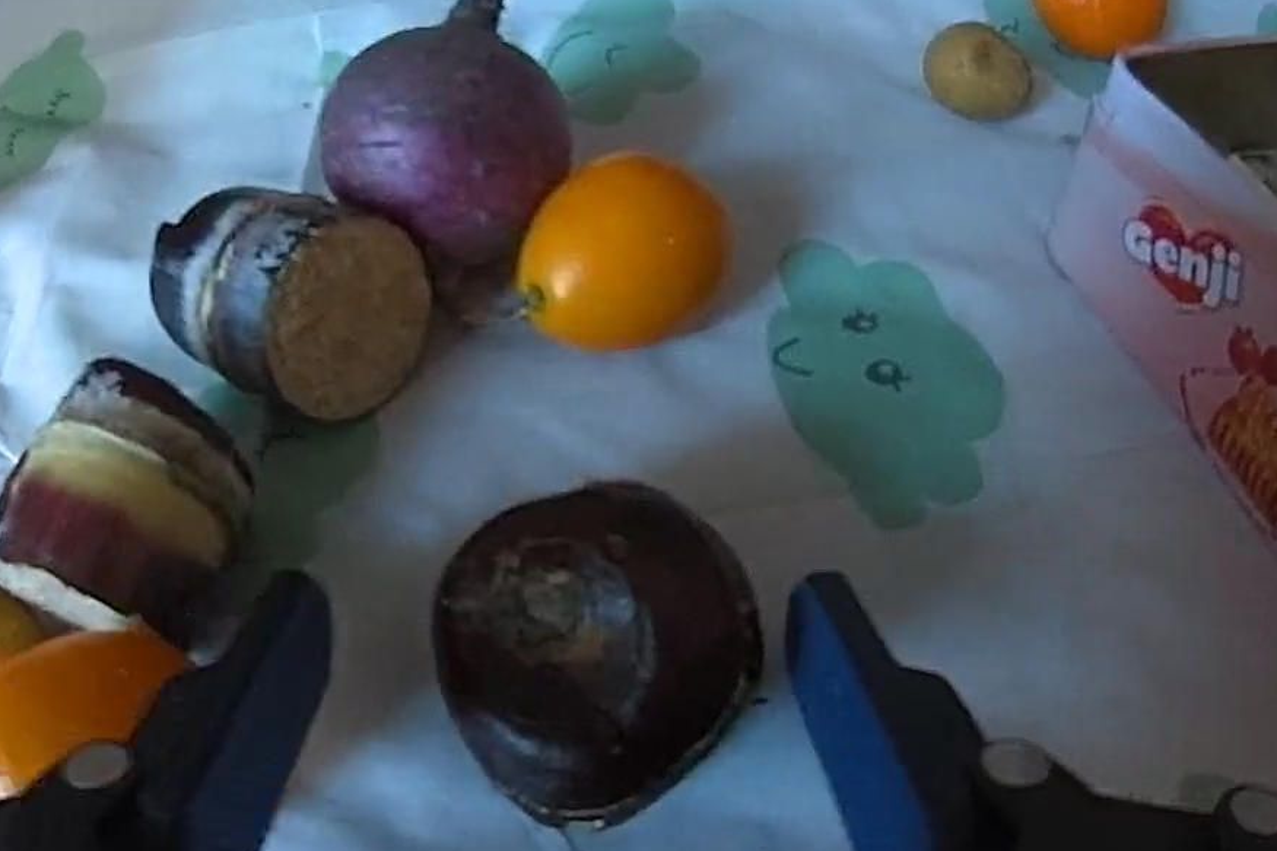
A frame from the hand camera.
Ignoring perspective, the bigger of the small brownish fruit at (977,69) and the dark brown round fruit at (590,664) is the dark brown round fruit.
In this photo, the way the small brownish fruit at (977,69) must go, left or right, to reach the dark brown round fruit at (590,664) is left.
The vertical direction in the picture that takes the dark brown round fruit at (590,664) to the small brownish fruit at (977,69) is up.
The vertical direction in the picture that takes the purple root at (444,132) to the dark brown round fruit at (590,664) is down.
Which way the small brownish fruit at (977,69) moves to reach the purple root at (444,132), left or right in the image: left.
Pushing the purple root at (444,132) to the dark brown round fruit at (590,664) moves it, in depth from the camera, closer
